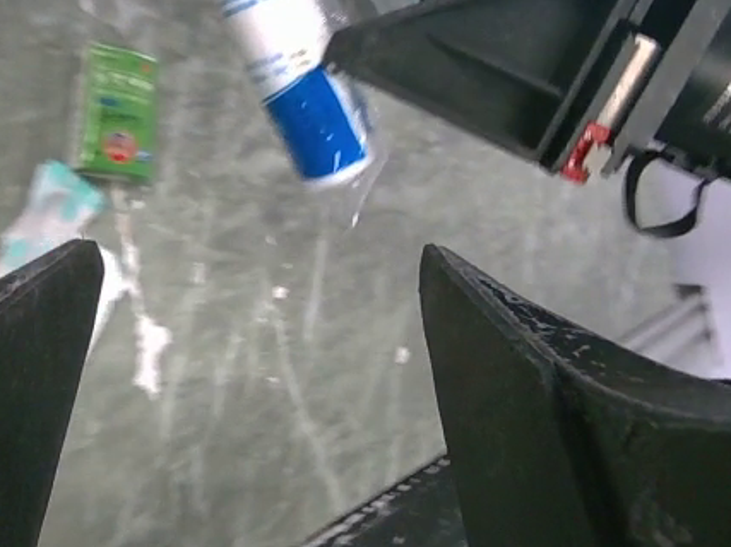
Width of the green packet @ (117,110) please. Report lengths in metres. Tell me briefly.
Looks like 0.034 m.
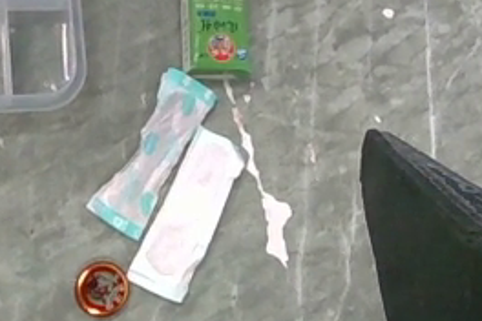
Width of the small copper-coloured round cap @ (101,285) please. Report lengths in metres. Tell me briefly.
Looks like 0.025 m.
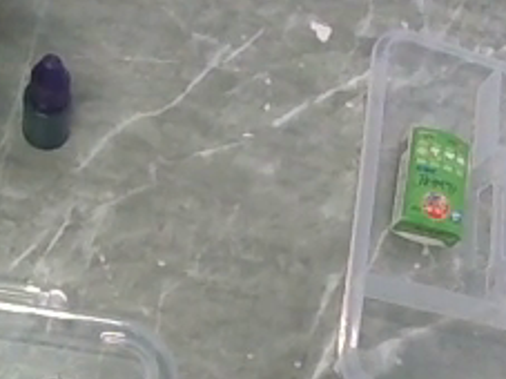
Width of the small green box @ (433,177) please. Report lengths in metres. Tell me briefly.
Looks like 0.037 m.
